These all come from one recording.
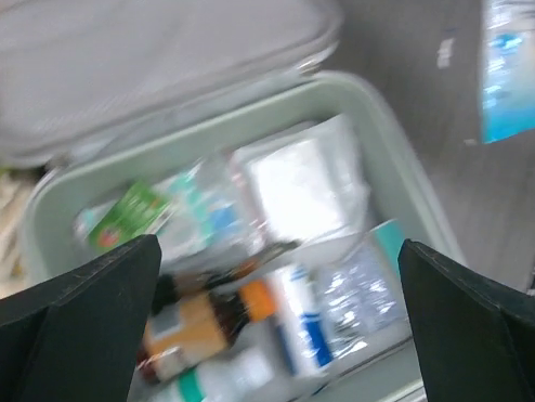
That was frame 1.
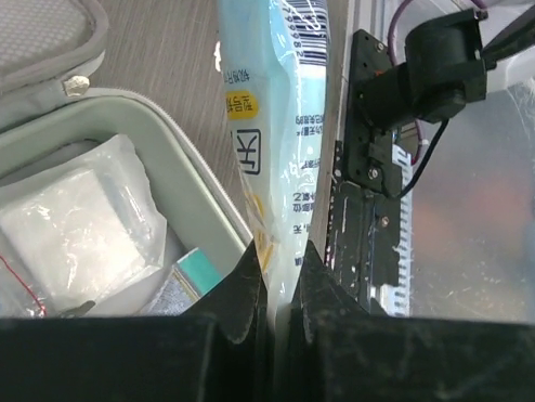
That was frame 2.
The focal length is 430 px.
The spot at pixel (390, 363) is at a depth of 32 mm.
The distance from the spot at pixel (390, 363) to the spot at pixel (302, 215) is 64 mm.
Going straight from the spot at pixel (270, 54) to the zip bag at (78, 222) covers 220 mm.
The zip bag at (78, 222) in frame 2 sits 269 mm from the camera.
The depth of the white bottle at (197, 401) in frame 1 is 285 mm.
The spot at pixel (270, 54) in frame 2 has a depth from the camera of 89 mm.
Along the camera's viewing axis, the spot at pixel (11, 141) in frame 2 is 213 mm out.
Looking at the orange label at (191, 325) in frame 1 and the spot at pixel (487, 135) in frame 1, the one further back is the orange label at (191, 325) in frame 1.
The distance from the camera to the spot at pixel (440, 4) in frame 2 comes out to 657 mm.
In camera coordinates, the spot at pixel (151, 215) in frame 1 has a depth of 309 mm.
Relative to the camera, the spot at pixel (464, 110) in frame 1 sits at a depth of 395 mm.
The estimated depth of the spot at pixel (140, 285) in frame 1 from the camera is 131 mm.
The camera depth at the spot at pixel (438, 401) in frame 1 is 111 mm.
